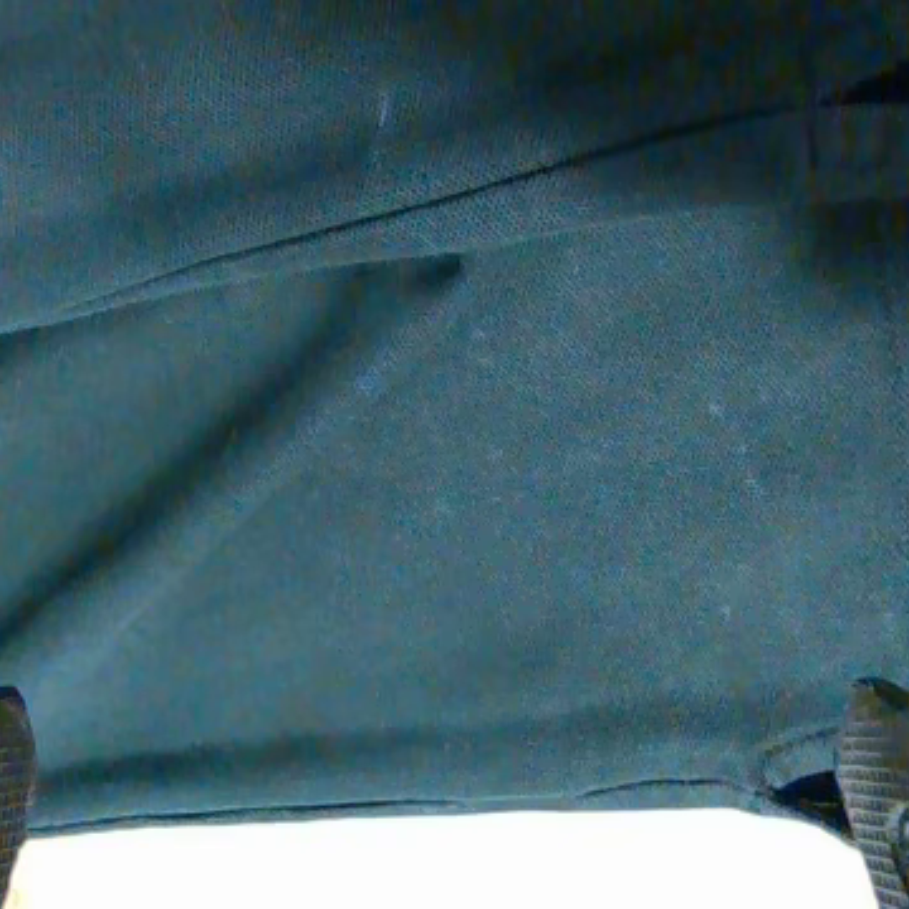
gripper move toward the dark fabric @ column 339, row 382 (m): left: 0.02, up: 0.02, forward: 0.08
